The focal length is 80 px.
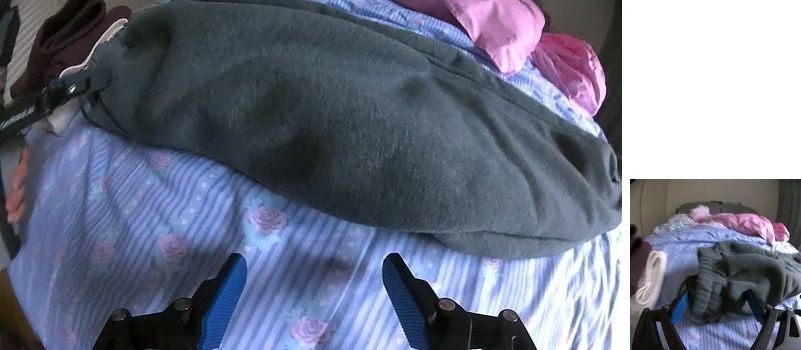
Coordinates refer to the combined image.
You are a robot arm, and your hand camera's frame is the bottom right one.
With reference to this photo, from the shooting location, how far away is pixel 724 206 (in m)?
1.378

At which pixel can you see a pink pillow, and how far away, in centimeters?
(781, 233), 56.3 centimeters

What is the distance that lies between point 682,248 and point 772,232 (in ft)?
1.965

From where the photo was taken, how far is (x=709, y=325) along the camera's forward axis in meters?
0.117

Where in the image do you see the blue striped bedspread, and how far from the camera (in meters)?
[682, 245], 0.333 meters

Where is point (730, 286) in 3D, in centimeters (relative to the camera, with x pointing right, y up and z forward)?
(2.0, -2.9, 10.4)

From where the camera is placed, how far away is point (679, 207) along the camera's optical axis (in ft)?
4.282

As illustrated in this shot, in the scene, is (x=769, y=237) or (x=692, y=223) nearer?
(x=769, y=237)

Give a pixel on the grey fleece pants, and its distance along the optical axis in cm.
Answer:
(756,268), 11.9 cm

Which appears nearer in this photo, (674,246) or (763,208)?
(674,246)

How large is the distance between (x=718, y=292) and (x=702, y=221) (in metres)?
0.692

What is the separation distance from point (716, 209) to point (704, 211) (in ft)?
2.392

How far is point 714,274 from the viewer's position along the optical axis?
0.115 meters

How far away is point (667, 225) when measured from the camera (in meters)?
0.655

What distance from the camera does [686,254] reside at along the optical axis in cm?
28.3

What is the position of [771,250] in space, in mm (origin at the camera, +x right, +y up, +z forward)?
(321, 86, 377)

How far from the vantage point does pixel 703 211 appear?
2.677 feet

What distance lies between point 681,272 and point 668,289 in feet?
0.204

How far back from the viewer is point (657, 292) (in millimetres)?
139
